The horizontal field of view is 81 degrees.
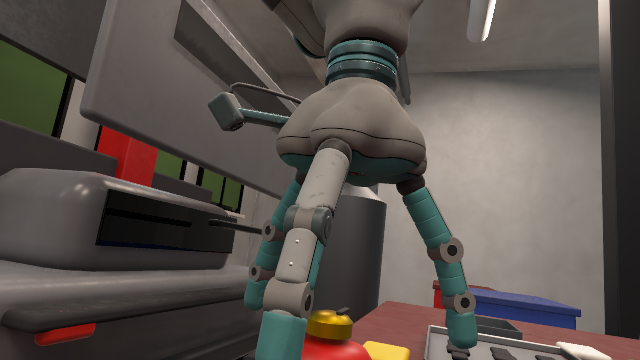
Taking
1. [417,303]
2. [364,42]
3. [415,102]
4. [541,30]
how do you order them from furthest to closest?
[415,102] → [417,303] → [541,30] → [364,42]

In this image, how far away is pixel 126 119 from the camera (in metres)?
1.126

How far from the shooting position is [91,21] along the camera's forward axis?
2110mm

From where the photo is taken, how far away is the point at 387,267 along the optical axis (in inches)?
244.98

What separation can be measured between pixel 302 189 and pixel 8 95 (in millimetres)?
3609

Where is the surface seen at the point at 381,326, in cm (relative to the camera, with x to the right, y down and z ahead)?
(11.4, 27.2, 69.4)

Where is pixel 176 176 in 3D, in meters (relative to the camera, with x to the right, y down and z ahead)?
(-1.811, -0.044, 4.727)

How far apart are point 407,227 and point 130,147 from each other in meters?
5.022

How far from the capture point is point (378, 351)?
0.446 m

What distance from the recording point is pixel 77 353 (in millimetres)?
1261

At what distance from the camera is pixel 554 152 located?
586.3 centimetres

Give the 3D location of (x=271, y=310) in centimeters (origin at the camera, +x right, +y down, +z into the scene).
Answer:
(-2.3, 6.3, 18.1)

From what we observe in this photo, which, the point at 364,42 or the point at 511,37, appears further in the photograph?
the point at 511,37

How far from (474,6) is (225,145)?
13.301 feet

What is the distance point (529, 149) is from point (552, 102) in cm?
86.0

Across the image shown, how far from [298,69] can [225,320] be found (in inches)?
231.11

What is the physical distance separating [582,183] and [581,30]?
86.61 inches

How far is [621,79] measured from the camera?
105.86 inches

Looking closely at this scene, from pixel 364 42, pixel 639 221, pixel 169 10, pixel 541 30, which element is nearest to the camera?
pixel 364 42

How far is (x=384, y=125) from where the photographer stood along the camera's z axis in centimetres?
25.2

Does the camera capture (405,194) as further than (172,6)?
No

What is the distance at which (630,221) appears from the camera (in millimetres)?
2490

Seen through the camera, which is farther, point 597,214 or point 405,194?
point 597,214
